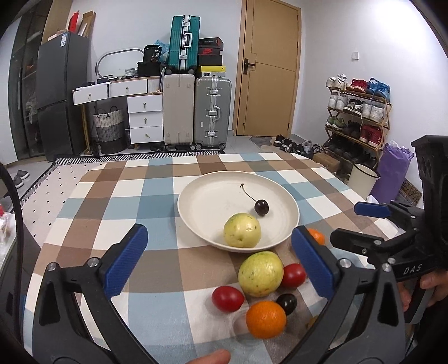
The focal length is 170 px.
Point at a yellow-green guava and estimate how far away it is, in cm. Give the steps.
Position in the image: (242, 230)
Opposite edges: (223, 230), (261, 230)
Size in pixels = 261 − 223 = 38 px
Physical size ≈ 4.5 cm
Depth = focal length × physical size / size in pixels = 170 × 4.5 / 38 = 20.1 cm
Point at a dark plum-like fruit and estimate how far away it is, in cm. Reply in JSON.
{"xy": [287, 302], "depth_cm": 12.6}
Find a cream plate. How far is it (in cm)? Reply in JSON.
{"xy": [210, 195], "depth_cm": 30.9}
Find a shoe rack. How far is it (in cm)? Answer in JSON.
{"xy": [358, 111], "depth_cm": 101.0}
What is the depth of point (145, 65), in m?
1.25
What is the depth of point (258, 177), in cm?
34.1
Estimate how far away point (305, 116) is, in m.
2.10
